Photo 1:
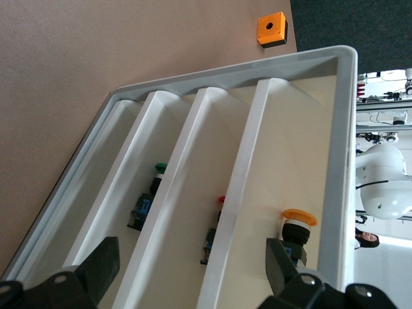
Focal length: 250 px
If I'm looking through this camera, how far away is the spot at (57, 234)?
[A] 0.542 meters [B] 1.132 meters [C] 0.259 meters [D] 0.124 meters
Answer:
C
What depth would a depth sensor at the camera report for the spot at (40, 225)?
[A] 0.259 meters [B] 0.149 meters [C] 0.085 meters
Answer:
A
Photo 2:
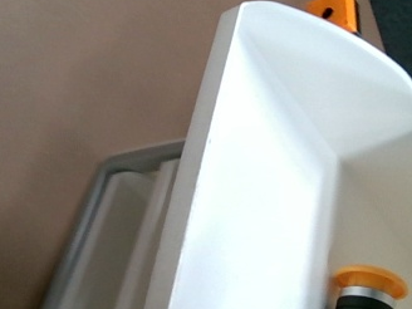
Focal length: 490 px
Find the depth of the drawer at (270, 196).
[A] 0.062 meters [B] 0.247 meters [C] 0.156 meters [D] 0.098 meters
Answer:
B
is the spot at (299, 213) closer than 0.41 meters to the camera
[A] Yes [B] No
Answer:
A
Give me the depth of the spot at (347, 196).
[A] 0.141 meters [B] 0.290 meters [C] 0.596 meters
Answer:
B
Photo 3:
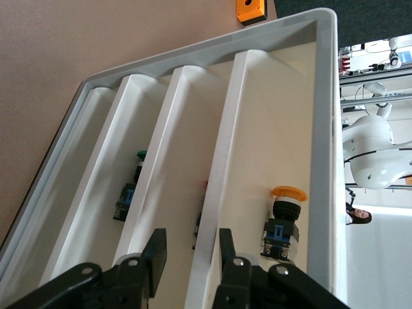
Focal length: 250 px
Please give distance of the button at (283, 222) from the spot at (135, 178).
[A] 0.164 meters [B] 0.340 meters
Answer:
A
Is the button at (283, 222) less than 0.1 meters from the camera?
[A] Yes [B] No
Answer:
B
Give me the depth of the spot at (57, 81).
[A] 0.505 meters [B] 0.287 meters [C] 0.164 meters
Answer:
B
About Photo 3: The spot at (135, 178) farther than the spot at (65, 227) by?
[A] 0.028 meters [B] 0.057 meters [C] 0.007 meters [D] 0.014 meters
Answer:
B
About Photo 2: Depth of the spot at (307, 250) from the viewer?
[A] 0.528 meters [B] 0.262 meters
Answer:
B
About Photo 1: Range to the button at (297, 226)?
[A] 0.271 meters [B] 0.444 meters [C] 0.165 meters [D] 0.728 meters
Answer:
A
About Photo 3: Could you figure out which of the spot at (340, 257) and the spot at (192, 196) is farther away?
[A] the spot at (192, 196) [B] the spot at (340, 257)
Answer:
A
